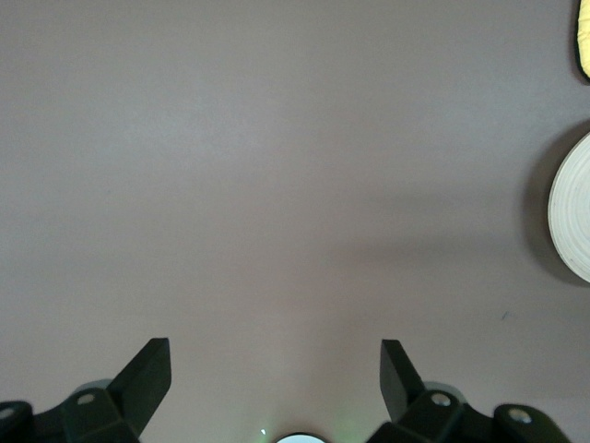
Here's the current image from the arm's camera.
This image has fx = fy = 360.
(1) From where the camera stands, is point (x=207, y=146) or point (x=133, y=374) closer?
Solution: point (x=133, y=374)
(2) Who's closer to the camera, point (x=151, y=321) or point (x=562, y=107)?
Solution: point (x=562, y=107)
(3) Range to point (x=76, y=81)?
Solution: 604 mm
(4) Distance of point (x=336, y=174) from the lens?
Solution: 618 mm
(5) Work out how far point (x=470, y=307) is from the camera's viewpoint.
Solution: 657 mm
(6) How far would I have to move to get from point (x=207, y=146) to point (x=151, y=321) in a straight line?
Solution: 351 mm
